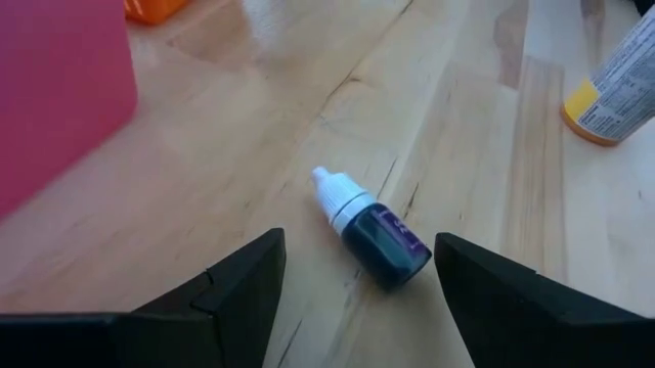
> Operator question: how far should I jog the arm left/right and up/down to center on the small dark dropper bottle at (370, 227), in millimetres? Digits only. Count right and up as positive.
[+3, +8]
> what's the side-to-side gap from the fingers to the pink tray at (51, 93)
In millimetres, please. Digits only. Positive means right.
-91
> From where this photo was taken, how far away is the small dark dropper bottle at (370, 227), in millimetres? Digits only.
104
